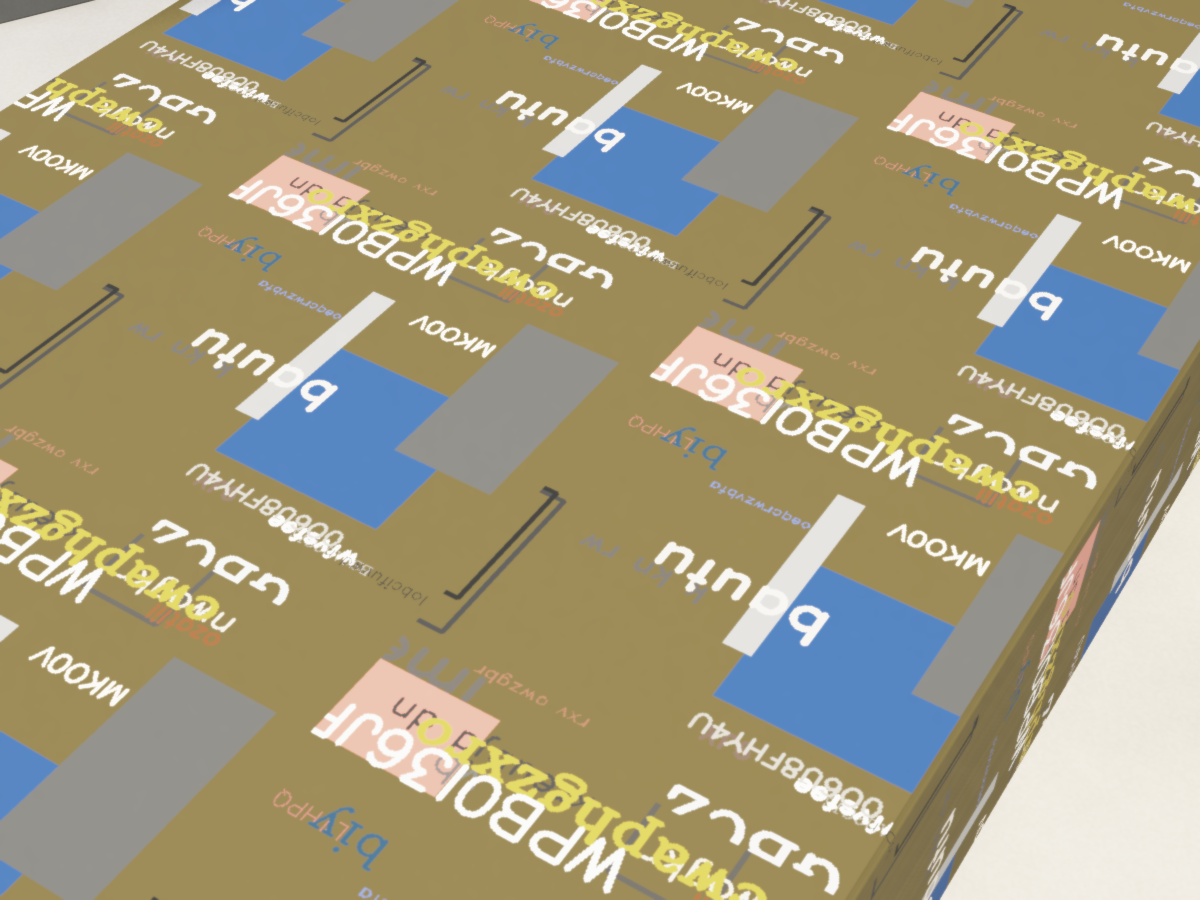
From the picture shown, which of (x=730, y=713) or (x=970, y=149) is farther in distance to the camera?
(x=970, y=149)

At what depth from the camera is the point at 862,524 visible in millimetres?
252

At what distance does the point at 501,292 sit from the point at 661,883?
10.5 cm

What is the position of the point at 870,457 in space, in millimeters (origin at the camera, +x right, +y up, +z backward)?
(37, -1, -262)

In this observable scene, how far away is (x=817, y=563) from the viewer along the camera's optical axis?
24.7 centimetres

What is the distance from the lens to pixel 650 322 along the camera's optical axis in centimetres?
28.1

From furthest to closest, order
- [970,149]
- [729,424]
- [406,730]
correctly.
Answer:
[970,149], [729,424], [406,730]

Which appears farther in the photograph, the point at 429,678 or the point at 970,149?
the point at 970,149

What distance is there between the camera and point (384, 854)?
0.21 m

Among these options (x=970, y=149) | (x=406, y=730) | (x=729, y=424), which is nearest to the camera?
(x=406, y=730)

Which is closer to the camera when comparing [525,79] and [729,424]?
[729,424]

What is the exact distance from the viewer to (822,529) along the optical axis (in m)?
0.25

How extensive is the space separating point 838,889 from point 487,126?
153mm

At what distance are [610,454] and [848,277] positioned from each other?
54mm

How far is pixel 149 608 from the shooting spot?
23.7 centimetres

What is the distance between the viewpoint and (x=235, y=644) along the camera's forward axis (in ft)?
0.77

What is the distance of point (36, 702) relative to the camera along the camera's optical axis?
0.23 m

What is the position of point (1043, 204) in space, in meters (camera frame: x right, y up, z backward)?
(0.070, 0.039, -0.306)

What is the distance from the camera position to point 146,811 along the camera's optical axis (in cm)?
21.5

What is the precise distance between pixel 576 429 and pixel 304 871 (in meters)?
0.08

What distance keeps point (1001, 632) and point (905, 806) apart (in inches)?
1.20

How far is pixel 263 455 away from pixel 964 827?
10.7 cm

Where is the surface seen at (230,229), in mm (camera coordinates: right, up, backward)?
(-56, 33, -294)
